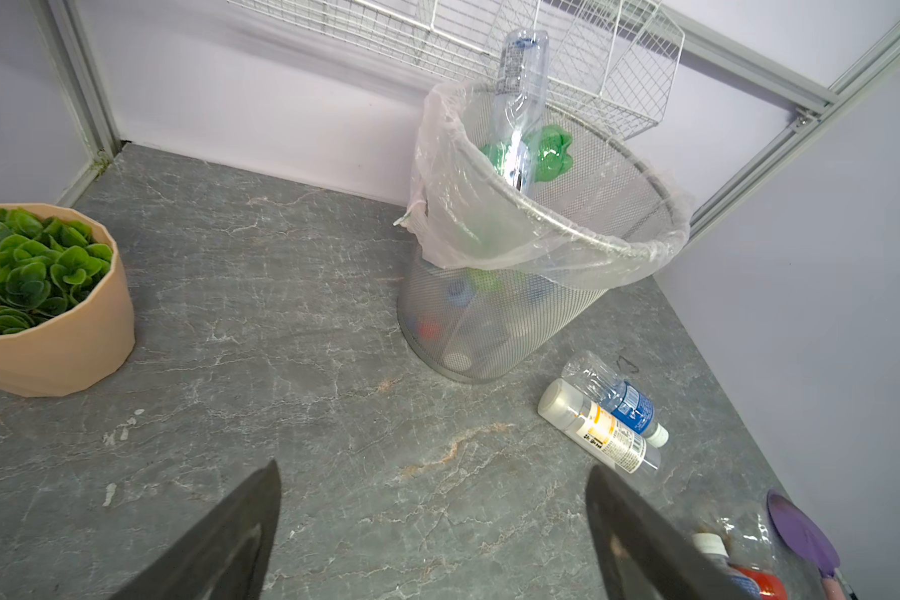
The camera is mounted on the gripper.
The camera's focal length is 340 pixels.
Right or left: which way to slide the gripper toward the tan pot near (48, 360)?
Left.

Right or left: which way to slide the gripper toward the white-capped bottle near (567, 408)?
Right.

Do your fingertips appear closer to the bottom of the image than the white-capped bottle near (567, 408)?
Yes.

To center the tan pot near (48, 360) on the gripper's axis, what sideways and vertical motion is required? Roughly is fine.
Left 30 cm, then down 8 cm.

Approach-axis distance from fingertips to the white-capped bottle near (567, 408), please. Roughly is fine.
28 cm.

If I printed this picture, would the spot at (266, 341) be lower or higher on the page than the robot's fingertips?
Higher.

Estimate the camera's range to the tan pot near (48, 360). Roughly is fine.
28 cm.

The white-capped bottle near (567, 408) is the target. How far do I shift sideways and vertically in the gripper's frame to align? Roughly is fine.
Right 19 cm, then down 24 cm.

